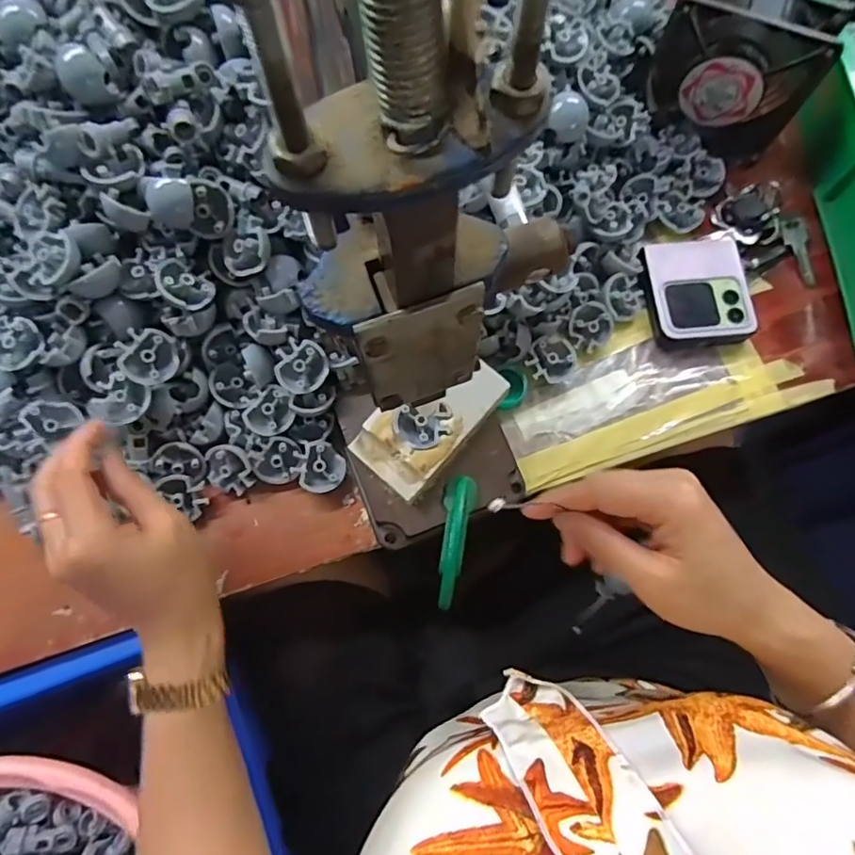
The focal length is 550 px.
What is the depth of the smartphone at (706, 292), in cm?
44.2
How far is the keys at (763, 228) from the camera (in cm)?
46.6
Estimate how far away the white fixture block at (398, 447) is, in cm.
38.6
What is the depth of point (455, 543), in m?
0.36
